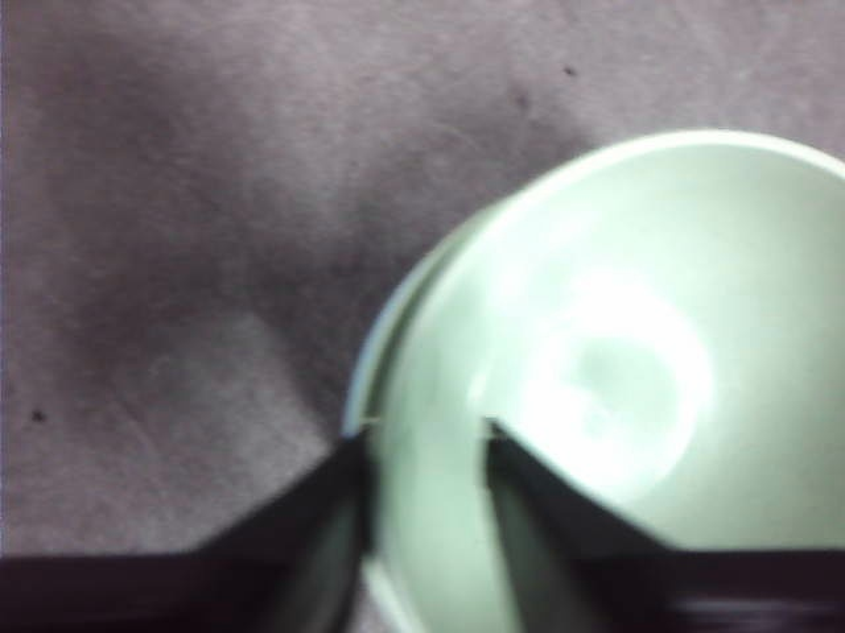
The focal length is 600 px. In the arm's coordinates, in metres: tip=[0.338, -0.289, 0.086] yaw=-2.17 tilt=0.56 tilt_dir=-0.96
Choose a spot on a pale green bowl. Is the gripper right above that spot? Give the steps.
Pale green bowl: at (641, 310)
Spot straight below the gripper: (415, 435)
Gap right in the image ~ 0.076 m
Gap up in the image ~ 0.037 m
Image right, in the arm's axes = (cos(yaw), sin(yaw)) = (cos(-2.17), sin(-2.17)) = (-0.564, -0.826)
Image up, in the arm's axes = (-sin(yaw), cos(yaw)) = (0.826, -0.564)
Move = gap right * image right + gap up * image up = 0.076 * (-0.564, -0.826) + 0.037 * (0.826, -0.564) = (-0.012, -0.084) m
Goal = tip + move = (0.338, -0.289) + (-0.012, -0.084) = (0.326, -0.373) m
Length of the move = sqrt((-0.012)**2 + (-0.084)**2) = 0.085 m
Lined up (within 0.02 m)? 0.085 >= 0.02, so no
